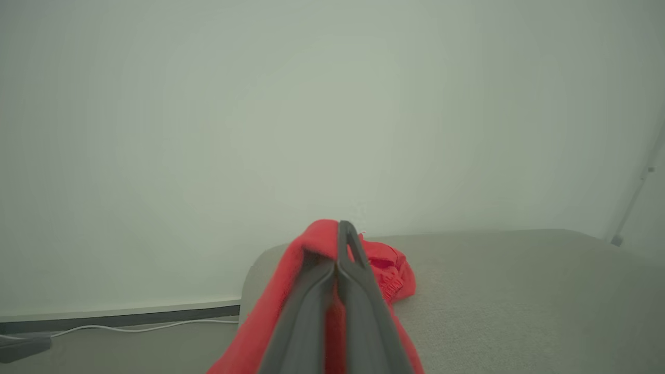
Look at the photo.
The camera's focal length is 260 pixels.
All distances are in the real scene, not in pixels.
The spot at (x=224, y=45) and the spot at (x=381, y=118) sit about 0.425 m from each other.
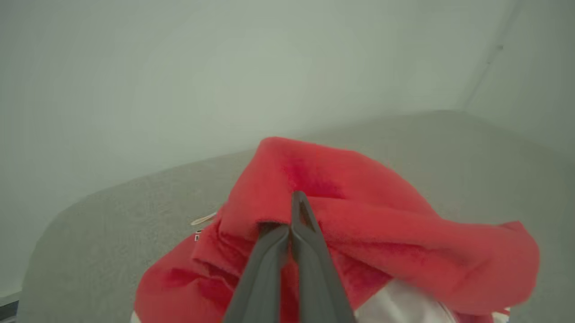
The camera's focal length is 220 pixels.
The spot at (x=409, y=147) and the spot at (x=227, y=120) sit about 0.347 m from each other.
